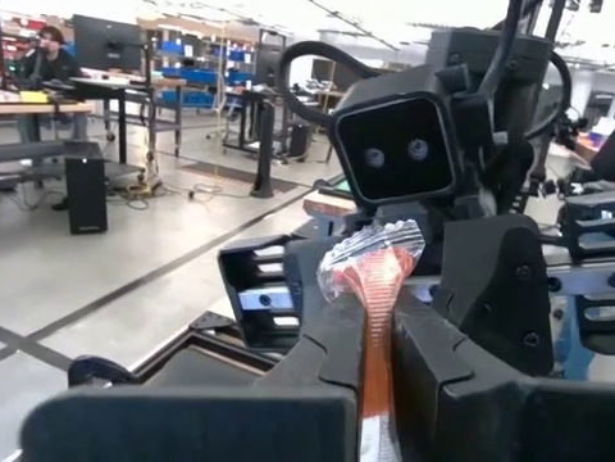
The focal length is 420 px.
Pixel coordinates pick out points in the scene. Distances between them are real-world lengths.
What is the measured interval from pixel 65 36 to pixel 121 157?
3.932 feet

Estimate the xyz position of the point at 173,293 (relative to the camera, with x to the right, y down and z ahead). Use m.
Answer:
(-0.803, 0.377, 2.559)

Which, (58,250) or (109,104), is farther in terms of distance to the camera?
(109,104)

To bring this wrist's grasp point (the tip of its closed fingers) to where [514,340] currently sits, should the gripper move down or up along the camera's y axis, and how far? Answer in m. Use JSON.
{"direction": "down", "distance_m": 0.019}

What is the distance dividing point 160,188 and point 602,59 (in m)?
4.782

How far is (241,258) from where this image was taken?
20.6 centimetres

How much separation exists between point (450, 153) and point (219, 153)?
6016 mm

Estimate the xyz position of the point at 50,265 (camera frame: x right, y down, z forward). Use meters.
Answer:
(-1.622, 0.217, 2.722)

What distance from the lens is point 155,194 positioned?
14.084 feet

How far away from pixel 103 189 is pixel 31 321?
1276 millimetres

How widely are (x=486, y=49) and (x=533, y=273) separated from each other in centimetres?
12.3

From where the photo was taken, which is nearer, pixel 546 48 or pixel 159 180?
pixel 546 48

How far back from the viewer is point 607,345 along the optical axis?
14.8 centimetres

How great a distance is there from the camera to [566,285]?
14.6cm

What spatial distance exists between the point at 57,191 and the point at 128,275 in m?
1.693

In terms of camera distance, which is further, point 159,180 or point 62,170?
point 159,180

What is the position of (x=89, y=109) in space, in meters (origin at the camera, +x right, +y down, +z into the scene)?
(-1.781, -0.990, 3.509)

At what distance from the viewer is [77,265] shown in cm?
276.0

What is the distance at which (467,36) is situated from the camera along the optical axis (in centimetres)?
20.3

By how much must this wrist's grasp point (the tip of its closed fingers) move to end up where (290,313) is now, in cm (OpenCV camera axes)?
(-2.6, 2.1, 9.9)

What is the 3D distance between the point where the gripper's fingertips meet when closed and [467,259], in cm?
4.9

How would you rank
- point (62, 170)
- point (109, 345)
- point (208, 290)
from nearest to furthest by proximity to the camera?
point (109, 345) → point (208, 290) → point (62, 170)

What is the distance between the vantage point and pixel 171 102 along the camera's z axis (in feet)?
18.113

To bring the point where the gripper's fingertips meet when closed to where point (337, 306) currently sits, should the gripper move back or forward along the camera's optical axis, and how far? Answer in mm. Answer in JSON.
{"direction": "back", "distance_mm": 19}

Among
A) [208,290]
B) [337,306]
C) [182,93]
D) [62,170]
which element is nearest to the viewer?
[337,306]

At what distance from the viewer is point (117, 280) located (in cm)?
264.0

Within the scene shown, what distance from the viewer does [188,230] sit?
3.505m
